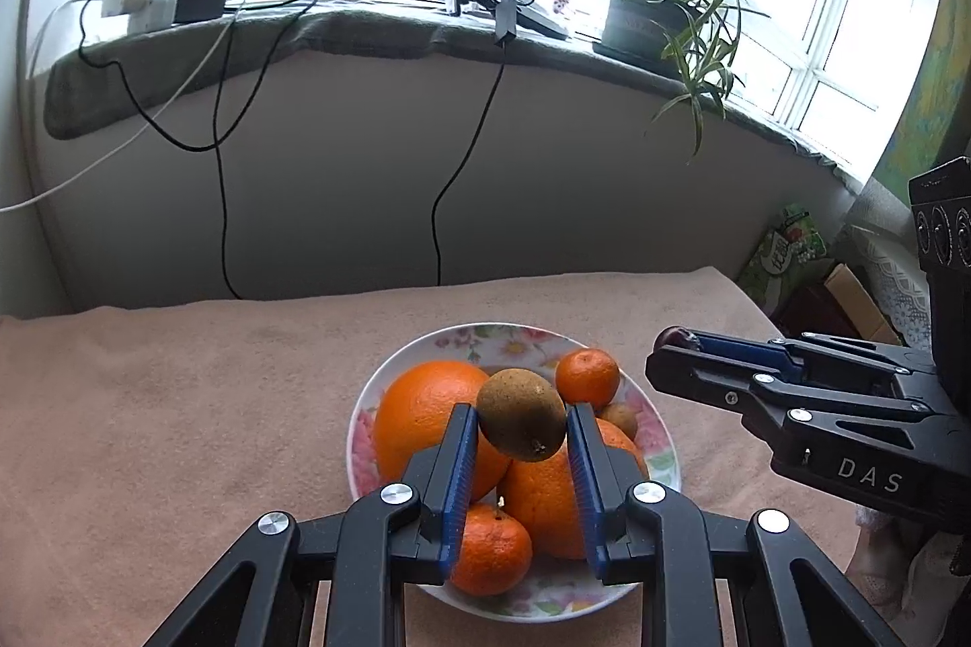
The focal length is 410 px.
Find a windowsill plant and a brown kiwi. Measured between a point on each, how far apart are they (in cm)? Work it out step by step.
Windowsill plant: at (672, 7), depth ≈ 36.5 cm
Brown kiwi: at (521, 414), depth ≈ 11.4 cm
Offset in the image plane ≈ 42.1 cm
Depth offset = 36.5 - 11.4 = 25.1 cm
Straight-line distance = √(offset in the image plane² + depth offset²) = √(42.1² + 25.1²) = 49.0 cm
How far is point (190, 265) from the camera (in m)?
0.336
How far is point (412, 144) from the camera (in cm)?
37.4
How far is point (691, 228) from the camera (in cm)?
64.5
